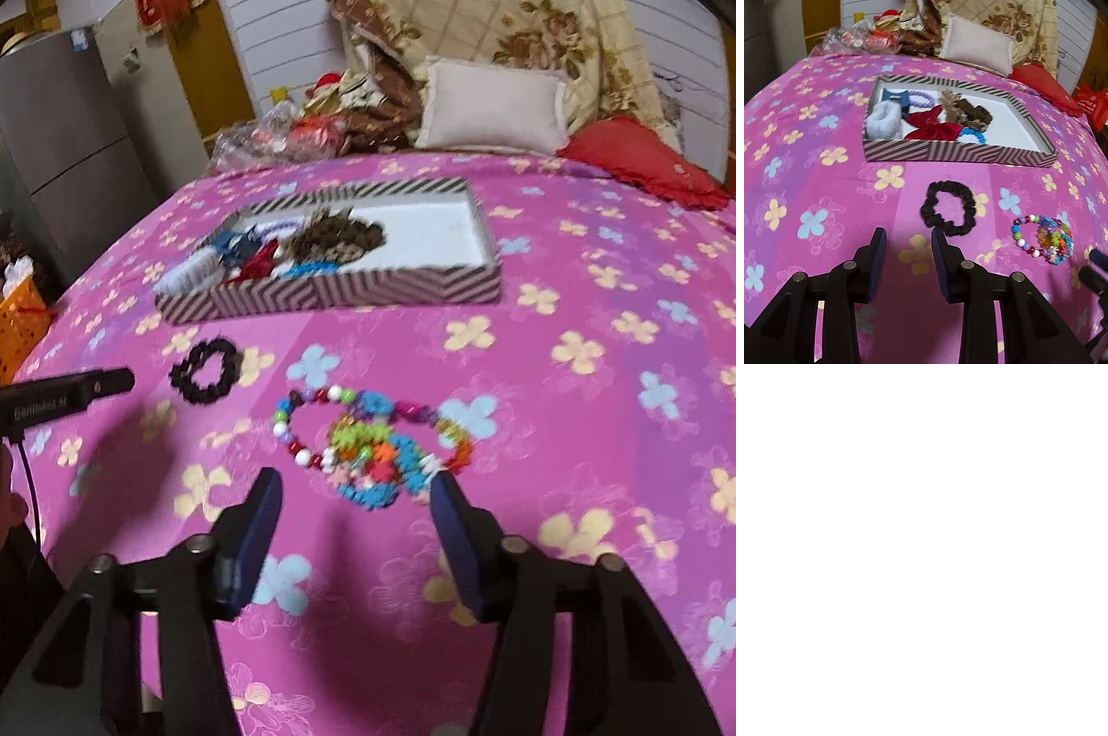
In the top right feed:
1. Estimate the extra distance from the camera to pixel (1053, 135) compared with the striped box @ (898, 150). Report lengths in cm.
16.0
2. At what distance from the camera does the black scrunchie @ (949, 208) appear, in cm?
19.5
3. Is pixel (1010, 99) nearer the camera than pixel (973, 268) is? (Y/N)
N
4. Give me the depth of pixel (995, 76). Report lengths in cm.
54.8
